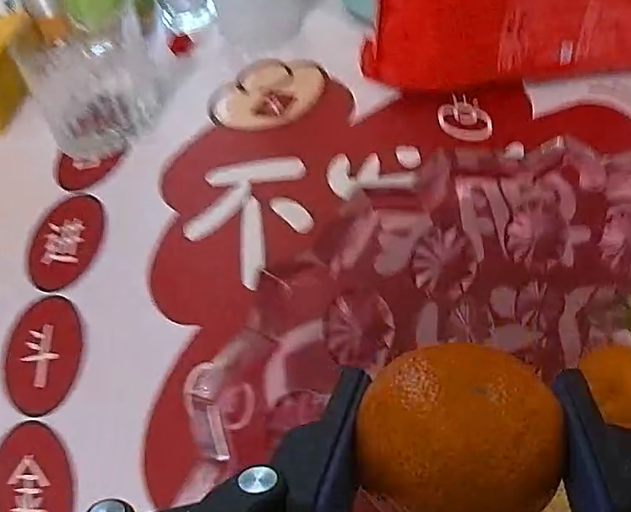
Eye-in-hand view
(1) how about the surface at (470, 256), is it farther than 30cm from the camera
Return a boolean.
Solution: false
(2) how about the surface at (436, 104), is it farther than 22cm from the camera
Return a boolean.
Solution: true
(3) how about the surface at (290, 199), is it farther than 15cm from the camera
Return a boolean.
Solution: true
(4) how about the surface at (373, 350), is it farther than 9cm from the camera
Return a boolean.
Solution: true
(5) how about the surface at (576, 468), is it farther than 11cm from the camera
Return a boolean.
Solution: false
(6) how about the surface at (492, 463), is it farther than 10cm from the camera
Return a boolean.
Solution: false
